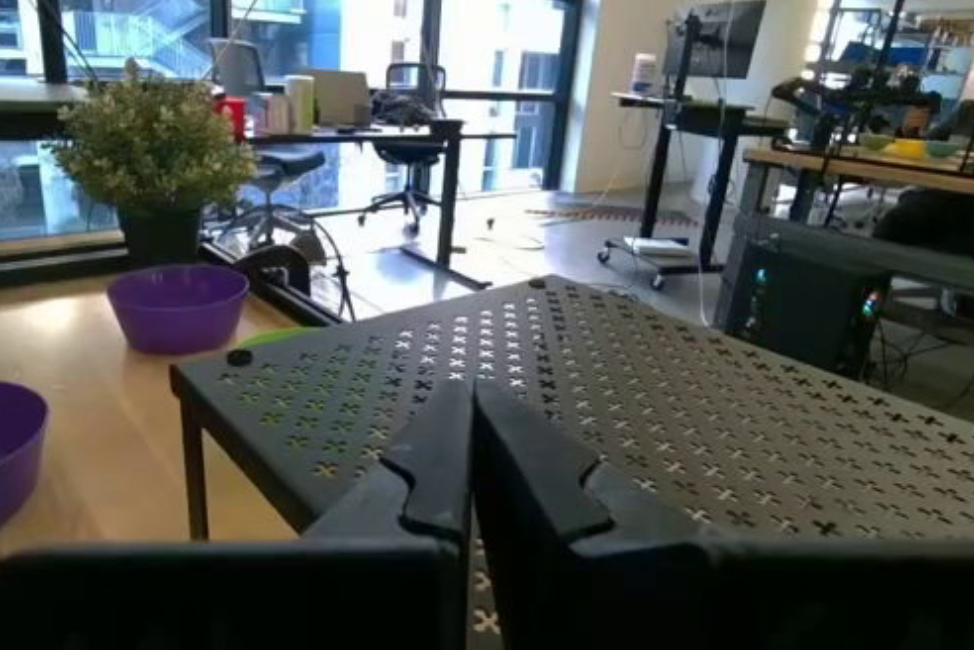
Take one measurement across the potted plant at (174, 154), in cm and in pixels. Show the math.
Physical span ≈ 14.2 cm
Opposite edges: (107, 204), (224, 118)
Apparent span = √((224 - 107)² + (204 - 118)²) = 145 px
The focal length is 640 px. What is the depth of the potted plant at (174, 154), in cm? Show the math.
Depth = focal length · physical span / apparent span = 640 · 14.2 / 145 = 62.7 cm
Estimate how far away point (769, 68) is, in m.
4.822
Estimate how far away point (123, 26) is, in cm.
324.2
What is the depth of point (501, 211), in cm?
477.7
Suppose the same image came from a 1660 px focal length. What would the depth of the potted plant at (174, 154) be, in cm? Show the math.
Depth = focal length · physical span / apparent span = 1660 · 14.2 / 145 = 162.6 cm
